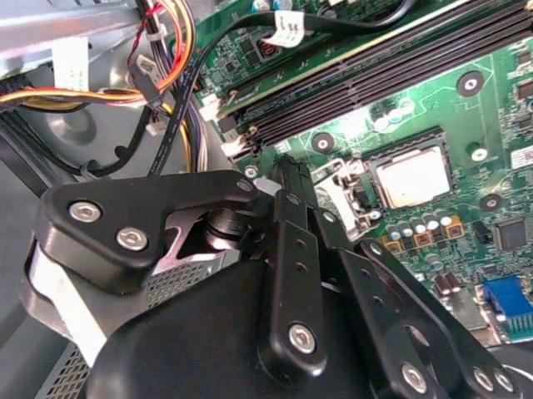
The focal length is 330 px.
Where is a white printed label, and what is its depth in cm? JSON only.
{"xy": [71, 50], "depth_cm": 12.5}
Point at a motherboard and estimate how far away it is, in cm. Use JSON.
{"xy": [405, 118], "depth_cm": 16.6}
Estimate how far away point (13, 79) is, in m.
0.137
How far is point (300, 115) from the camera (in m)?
0.165
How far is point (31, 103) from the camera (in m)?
0.178
